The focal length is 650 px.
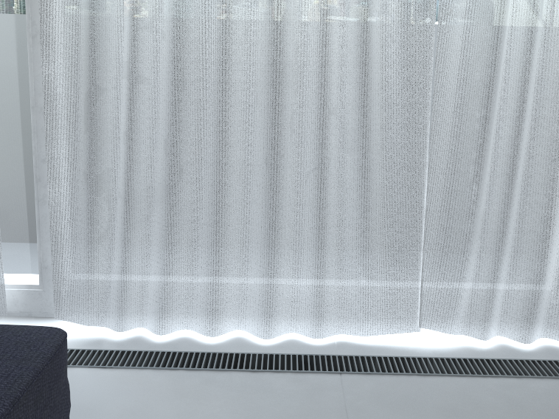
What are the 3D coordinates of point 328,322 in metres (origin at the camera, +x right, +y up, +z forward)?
(0.15, -0.35, 2.01)

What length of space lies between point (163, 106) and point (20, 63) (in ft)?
1.65

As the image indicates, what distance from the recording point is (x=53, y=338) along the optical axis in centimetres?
130

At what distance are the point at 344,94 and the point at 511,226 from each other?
25.2 inches

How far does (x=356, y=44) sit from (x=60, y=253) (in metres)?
1.07

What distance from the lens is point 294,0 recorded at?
1808 millimetres

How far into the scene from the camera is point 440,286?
199cm

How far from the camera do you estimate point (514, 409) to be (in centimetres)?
165

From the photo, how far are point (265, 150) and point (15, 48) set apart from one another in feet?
2.77

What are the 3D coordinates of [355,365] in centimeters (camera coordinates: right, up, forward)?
(22, -44, 186)

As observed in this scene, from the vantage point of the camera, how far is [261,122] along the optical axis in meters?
1.88

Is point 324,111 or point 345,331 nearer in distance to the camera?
point 324,111

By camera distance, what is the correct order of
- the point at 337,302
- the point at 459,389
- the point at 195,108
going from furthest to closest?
the point at 337,302, the point at 195,108, the point at 459,389

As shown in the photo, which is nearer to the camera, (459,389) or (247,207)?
(459,389)

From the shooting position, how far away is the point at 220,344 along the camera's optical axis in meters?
1.99

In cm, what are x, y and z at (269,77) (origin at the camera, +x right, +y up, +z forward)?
(-3, 37, 182)

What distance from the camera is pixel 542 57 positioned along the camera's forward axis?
6.11 ft

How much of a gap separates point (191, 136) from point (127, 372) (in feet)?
2.23

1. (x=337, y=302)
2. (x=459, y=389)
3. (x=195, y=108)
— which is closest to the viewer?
(x=459, y=389)

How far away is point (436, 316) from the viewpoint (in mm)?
2007

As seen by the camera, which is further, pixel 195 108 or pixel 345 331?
pixel 345 331

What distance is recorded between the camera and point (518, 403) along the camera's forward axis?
1680mm

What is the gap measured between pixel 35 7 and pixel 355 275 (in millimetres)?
1249
